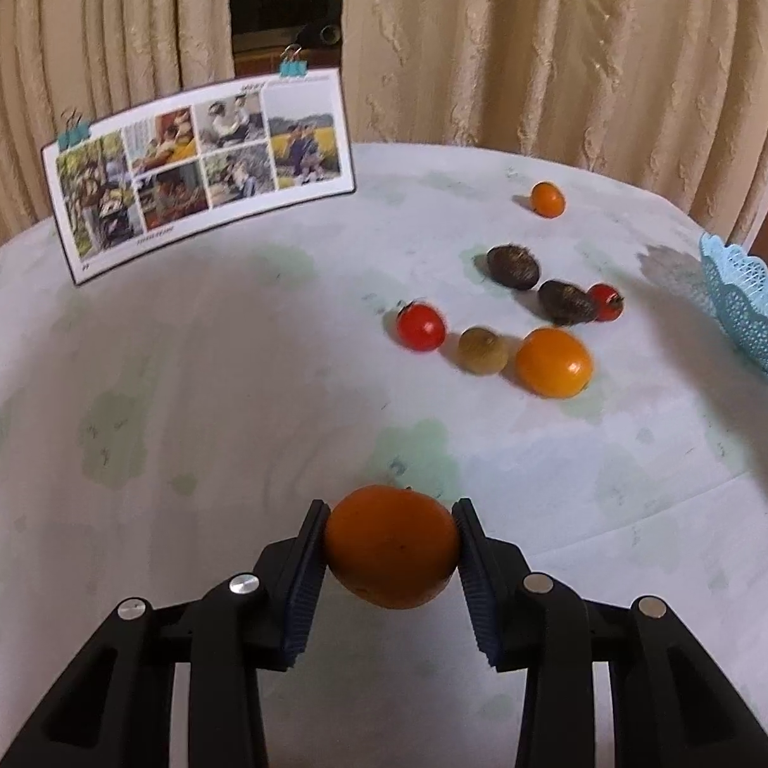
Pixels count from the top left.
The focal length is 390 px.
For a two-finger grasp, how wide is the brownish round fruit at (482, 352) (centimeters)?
2.7 centimeters
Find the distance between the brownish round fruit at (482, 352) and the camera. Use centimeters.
19.3 centimeters
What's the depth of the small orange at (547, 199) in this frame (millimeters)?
336 millimeters
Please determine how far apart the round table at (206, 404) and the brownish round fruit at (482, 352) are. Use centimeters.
14.4 centimeters
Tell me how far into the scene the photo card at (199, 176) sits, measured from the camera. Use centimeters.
27.1 centimeters
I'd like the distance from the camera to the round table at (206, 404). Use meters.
0.183 meters
